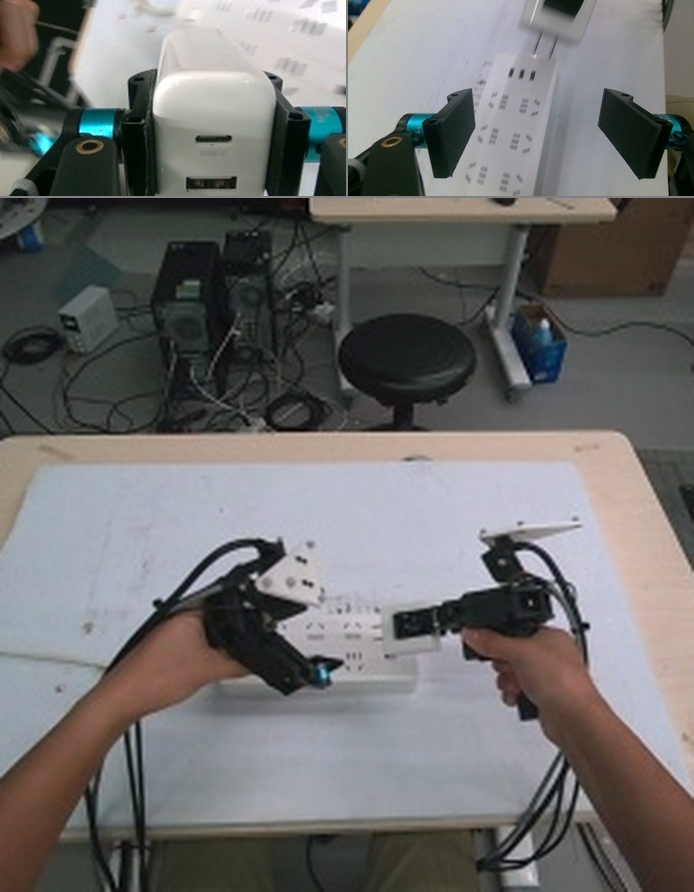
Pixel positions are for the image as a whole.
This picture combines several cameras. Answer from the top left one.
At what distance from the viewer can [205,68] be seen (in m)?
0.085

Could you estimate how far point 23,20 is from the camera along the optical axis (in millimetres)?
206

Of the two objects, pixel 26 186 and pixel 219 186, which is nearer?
pixel 26 186

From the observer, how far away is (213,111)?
8.5 centimetres

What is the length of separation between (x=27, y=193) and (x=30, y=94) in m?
0.125

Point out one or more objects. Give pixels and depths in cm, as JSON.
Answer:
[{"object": "white USB charger", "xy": [212, 162], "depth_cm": 9.0}]

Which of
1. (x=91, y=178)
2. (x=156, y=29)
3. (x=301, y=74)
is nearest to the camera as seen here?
(x=91, y=178)

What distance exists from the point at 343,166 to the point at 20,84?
181 mm

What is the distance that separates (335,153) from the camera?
0.235 feet

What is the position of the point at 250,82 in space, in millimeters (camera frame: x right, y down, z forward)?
(20, -4, 82)

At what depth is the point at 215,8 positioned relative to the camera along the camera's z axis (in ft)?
0.831

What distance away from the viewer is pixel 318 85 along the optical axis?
17.2cm

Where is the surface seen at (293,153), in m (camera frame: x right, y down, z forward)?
(0.032, 0.015, 0.084)

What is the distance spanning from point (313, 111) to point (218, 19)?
0.170 m

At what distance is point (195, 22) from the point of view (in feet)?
0.886

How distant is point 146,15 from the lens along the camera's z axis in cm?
40.5

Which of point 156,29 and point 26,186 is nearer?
point 26,186
